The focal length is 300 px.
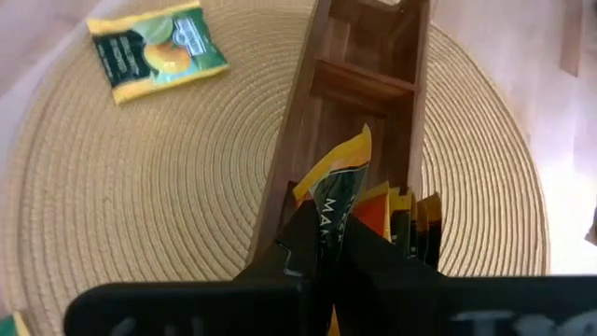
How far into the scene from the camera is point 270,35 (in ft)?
0.78

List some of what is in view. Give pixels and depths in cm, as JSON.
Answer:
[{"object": "yellow-green sachet", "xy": [154, 47], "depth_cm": 20.8}]

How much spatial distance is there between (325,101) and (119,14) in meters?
0.16

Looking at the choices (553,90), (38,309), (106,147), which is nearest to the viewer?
(38,309)

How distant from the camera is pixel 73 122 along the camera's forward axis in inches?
7.29

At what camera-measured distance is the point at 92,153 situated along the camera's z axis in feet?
0.60

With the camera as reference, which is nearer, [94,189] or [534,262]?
[94,189]

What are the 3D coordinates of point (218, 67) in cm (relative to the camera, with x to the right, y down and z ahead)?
(-5.5, -7.0, 21.5)

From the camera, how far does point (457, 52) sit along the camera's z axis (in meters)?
0.28

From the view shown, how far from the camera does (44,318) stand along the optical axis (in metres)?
0.15

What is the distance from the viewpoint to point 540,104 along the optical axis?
0.28 metres

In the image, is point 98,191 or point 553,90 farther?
point 553,90

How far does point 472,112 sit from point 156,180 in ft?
0.83

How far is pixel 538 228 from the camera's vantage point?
236 millimetres

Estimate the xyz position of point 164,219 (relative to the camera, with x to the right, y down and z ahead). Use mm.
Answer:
(-78, 31, 179)

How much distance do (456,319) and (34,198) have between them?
21.2 centimetres

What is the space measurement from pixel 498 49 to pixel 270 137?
0.25 metres

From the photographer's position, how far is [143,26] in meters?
0.21
